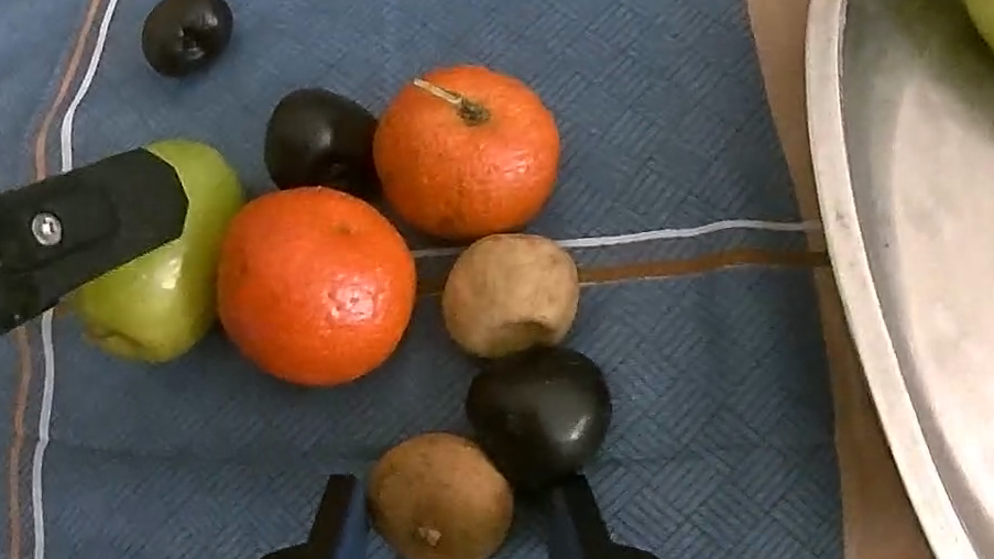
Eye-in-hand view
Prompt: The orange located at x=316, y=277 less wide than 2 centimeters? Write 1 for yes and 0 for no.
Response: 0

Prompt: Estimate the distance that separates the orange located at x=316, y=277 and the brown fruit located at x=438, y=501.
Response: 4.4 centimeters

